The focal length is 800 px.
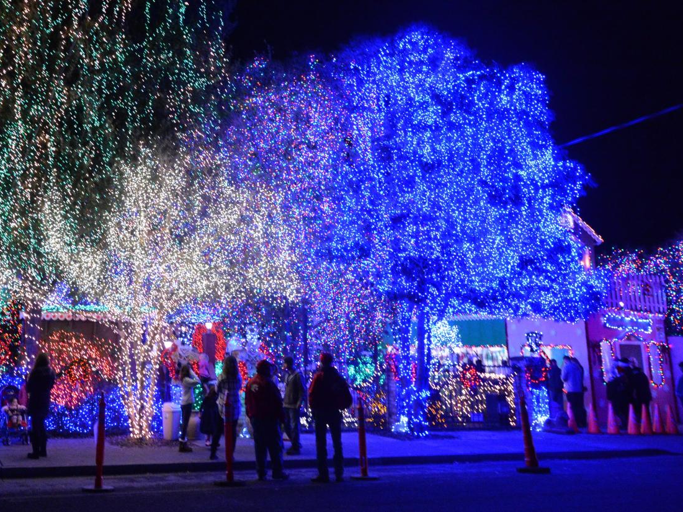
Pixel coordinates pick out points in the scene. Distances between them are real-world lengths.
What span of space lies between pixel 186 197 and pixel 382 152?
4646mm

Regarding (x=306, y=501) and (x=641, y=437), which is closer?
(x=306, y=501)

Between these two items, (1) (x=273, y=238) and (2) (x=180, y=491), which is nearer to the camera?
(2) (x=180, y=491)

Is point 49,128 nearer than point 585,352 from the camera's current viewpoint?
Yes

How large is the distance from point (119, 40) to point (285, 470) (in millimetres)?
11526

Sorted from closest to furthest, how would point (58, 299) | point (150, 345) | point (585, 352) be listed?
point (150, 345), point (58, 299), point (585, 352)

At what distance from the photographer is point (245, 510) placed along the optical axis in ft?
27.2

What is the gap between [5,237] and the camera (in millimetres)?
18588

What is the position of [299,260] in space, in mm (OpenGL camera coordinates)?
(-994, -95, -18939)

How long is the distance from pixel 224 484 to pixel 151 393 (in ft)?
21.2

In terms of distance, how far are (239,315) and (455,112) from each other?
23.9ft

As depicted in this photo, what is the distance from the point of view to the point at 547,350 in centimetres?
2332

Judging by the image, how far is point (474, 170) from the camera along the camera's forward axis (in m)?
18.6

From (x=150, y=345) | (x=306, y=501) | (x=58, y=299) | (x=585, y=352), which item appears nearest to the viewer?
(x=306, y=501)

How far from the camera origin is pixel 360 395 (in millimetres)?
17652

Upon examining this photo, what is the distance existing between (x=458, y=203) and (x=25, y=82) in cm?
1015

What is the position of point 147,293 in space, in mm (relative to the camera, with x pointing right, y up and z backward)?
(-3865, -749, -16092)

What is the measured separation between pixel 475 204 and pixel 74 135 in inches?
373

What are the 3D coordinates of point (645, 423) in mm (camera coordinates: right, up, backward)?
(7552, -4169, -19826)

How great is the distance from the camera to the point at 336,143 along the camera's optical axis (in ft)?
62.2

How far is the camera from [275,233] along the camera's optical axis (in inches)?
727

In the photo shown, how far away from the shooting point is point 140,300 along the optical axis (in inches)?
631

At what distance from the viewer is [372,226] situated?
18116mm
